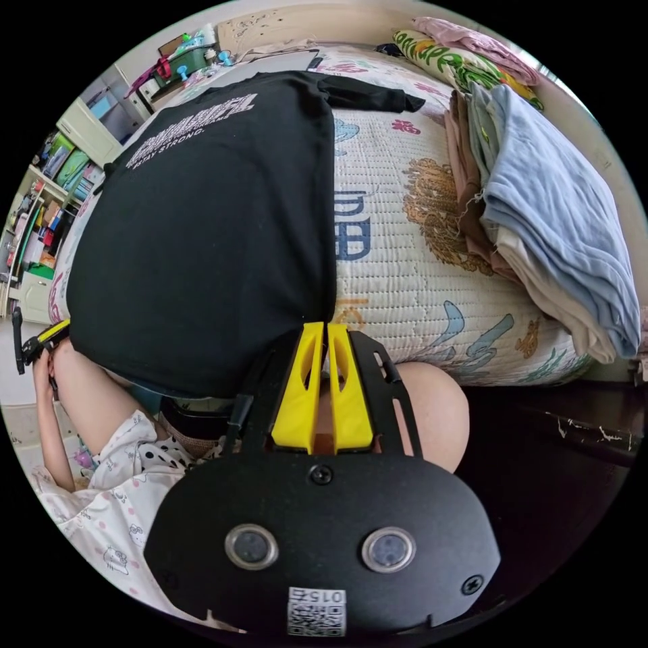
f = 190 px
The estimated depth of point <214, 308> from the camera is 0.156 m.
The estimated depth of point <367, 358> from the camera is 0.090 m.
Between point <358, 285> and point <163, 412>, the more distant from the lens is point <163, 412>.
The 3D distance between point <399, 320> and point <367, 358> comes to 0.100 m.
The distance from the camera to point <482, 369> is 0.194 m.
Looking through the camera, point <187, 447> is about 0.321 m away.
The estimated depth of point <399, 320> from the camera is 0.172 m.
